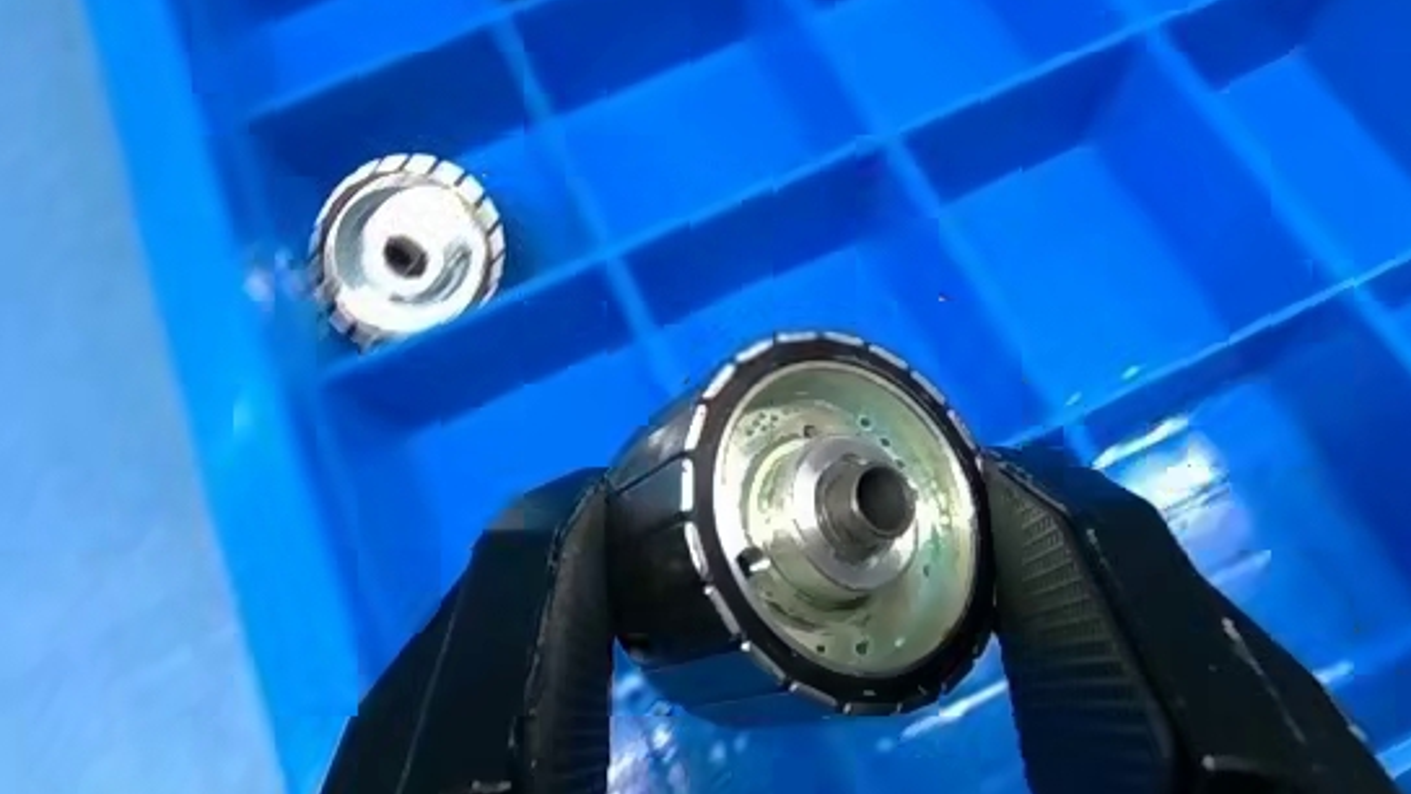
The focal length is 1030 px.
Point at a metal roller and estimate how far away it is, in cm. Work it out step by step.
Position in the image: (797, 517)
Edges: (786, 335), (809, 713)
Span in the image = √((809 - 786)² + (713 - 335)²) = 379 px
True span ≈ 3.6 cm
Distance = focal length · true span / span in the image = 1030 · 3.6 / 379 = 9.8 cm
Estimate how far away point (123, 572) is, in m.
0.196
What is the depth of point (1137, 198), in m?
0.201
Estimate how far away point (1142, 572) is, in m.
0.076
